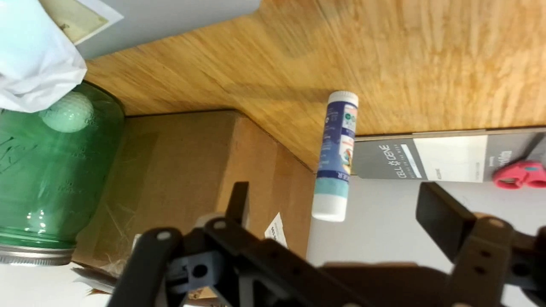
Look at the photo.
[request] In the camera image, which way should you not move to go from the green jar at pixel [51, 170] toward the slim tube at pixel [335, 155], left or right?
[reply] left
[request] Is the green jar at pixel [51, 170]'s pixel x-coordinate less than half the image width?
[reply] yes
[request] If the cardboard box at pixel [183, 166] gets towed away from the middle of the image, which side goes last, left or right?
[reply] right
